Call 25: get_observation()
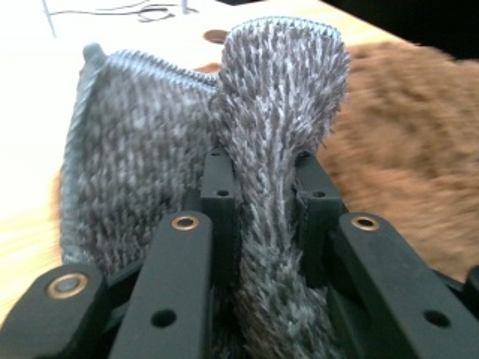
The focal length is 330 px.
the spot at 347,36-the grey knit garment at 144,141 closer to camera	grey knit garment at 144,141
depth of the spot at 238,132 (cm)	10
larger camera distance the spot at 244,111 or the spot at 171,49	spot at 171,49
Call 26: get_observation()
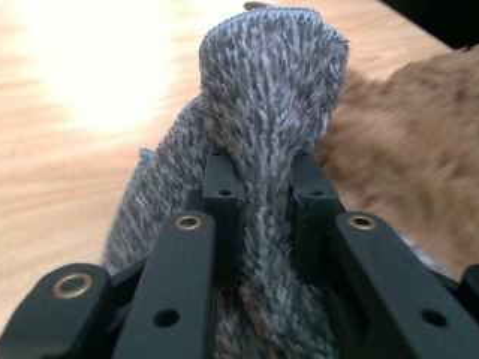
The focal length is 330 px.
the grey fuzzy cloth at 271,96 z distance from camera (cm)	10
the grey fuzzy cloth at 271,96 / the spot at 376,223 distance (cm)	5
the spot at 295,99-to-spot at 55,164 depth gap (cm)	11
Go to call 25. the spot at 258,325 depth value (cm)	8
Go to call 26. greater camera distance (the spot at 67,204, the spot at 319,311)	spot at 67,204
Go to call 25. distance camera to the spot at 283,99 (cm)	10
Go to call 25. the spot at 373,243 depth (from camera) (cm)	7
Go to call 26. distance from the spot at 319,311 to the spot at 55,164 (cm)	19
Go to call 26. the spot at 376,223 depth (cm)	8
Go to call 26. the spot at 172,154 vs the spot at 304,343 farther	spot at 172,154
